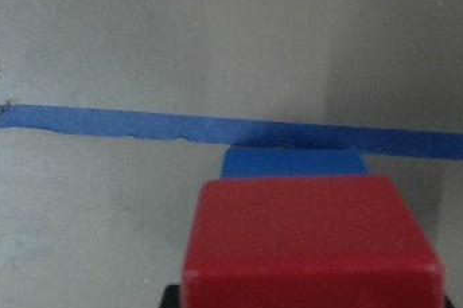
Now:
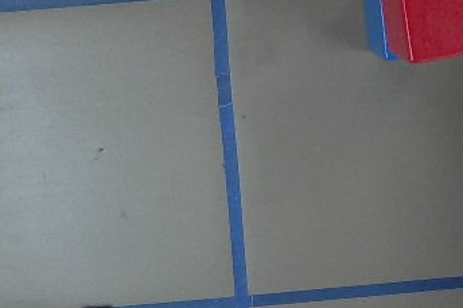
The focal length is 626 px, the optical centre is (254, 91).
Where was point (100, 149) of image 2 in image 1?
out of view
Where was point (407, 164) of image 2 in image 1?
out of view
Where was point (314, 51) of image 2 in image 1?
[118, 255]
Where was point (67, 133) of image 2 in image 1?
out of view
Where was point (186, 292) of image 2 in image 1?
out of view
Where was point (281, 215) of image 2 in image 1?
out of view
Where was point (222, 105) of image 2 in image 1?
out of view
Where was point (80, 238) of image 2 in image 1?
out of view
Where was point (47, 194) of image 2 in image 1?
out of view
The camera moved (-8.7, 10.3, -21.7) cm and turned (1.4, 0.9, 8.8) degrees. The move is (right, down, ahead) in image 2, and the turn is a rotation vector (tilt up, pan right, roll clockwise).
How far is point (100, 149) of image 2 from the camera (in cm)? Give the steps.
In image 1: out of view, so can't triangulate
Depth by eye ≈ 45.8 cm
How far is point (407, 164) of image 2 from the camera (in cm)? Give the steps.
In image 1: out of view, so can't triangulate
Depth by eye ≈ 46.7 cm
